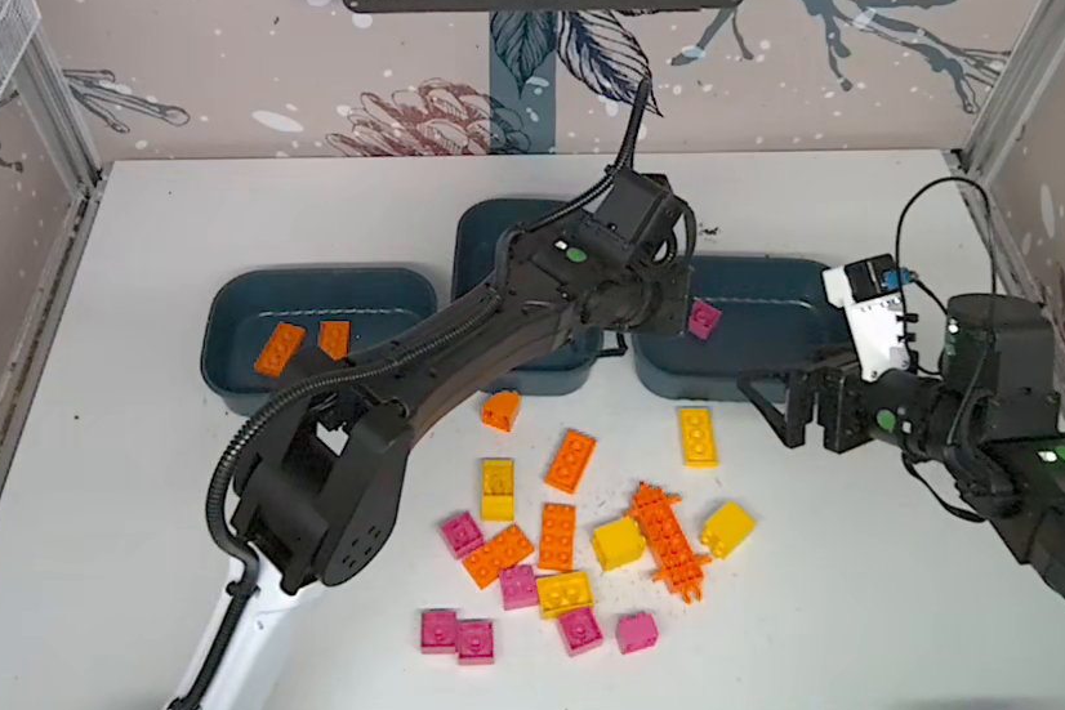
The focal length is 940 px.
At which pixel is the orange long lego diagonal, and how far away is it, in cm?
(509, 546), 89.7 cm
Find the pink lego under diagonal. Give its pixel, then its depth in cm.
(518, 581), 87.2 cm
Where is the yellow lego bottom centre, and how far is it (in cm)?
(562, 593), 87.1 cm
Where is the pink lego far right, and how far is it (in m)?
(637, 632), 0.843 m
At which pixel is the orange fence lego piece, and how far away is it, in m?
(681, 563), 0.881 m
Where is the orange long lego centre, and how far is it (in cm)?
(557, 517), 92.2 cm
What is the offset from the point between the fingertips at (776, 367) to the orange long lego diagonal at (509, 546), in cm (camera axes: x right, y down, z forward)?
-23.1, 18.2, 8.0
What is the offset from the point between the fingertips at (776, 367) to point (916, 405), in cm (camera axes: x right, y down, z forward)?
6.1, 1.0, -13.2
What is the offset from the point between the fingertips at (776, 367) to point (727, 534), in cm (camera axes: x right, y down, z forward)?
-2.1, 17.1, 8.4
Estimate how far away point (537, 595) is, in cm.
86.1
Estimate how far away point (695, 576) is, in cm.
87.4
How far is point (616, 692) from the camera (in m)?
0.825
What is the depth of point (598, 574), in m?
0.889
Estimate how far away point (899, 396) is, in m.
0.699
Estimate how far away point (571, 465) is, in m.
0.958
